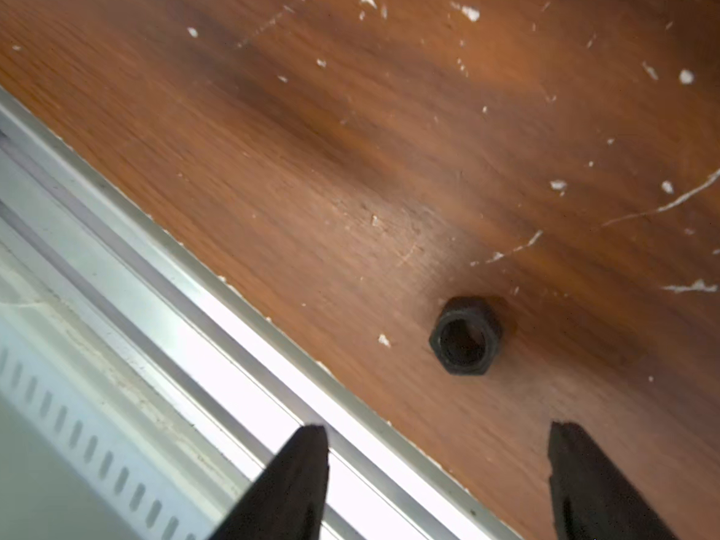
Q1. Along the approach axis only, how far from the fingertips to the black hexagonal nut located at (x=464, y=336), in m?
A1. Roughly 0.046 m.

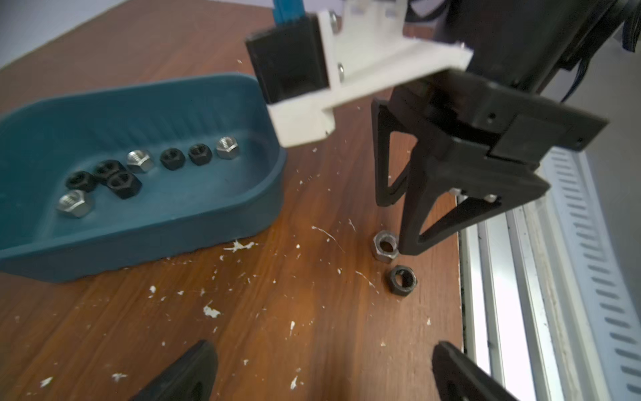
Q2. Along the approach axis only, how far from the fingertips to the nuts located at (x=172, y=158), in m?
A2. Roughly 0.192 m.

